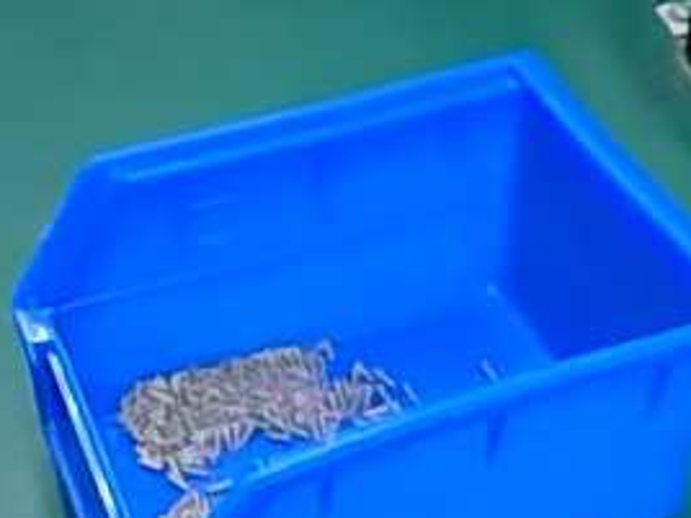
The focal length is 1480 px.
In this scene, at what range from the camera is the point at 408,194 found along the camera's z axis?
0.38 metres

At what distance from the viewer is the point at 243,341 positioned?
0.38m

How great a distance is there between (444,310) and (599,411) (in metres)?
0.10

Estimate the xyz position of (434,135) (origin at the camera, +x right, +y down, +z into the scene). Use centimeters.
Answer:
(2.2, -3.1, 37.2)

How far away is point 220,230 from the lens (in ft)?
1.19

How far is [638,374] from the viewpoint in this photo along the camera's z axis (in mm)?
305

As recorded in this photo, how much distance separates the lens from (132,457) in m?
0.36

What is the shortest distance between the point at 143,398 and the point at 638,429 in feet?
0.41

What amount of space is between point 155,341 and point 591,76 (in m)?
0.22

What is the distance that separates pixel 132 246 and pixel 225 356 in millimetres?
43

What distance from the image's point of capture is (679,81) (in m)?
0.49

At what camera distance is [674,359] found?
305mm

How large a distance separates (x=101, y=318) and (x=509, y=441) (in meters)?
0.11

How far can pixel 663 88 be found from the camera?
48.7 centimetres

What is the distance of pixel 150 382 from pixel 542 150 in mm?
116

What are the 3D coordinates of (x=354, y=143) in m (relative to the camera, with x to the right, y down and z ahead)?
(0.002, -0.029, 0.365)

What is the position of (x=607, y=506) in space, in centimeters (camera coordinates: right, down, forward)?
(5.9, 5.6, 33.9)

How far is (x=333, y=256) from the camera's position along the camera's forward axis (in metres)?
0.38
